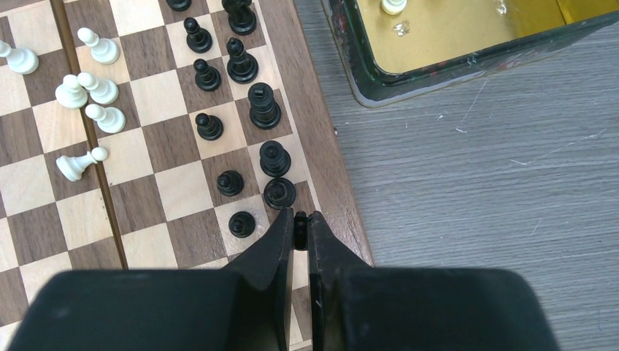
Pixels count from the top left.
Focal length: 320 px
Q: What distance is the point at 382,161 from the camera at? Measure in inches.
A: 8.9
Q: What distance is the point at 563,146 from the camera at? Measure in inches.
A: 9.1
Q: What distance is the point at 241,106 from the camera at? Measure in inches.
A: 7.9
